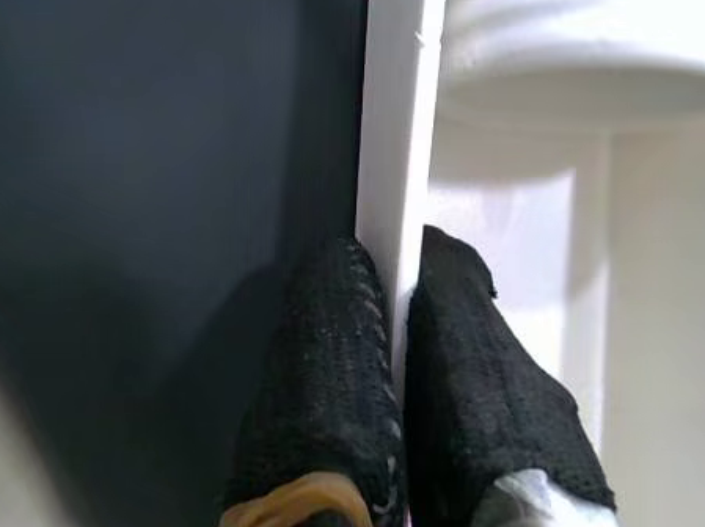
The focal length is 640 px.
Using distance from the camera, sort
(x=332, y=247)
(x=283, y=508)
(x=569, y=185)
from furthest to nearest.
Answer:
1. (x=569, y=185)
2. (x=332, y=247)
3. (x=283, y=508)

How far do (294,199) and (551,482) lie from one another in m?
0.064

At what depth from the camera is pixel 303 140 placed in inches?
4.11

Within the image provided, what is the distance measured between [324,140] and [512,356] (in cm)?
5.4

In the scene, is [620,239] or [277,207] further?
[620,239]

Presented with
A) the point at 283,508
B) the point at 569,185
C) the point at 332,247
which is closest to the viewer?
the point at 283,508

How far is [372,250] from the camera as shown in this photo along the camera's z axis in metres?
0.084

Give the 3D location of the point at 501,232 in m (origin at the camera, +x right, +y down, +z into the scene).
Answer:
(0.035, -0.007, 0.152)

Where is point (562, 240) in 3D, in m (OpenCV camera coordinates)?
(0.053, -0.006, 0.161)

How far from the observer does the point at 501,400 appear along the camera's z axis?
0.060 meters

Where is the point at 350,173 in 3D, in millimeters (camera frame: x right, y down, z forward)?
(0, -16, 109)

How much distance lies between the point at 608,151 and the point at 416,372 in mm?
113

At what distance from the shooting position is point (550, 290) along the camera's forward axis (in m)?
0.163

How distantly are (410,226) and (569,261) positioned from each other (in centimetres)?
9.9

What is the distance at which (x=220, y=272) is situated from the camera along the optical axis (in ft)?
0.343

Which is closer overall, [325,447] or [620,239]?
[325,447]

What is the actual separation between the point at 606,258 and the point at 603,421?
0.043 metres

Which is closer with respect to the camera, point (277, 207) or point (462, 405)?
point (462, 405)

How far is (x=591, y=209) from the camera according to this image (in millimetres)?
162

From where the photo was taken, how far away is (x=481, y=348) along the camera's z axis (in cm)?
6.5

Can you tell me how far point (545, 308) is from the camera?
164mm

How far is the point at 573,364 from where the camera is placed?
6.67 inches
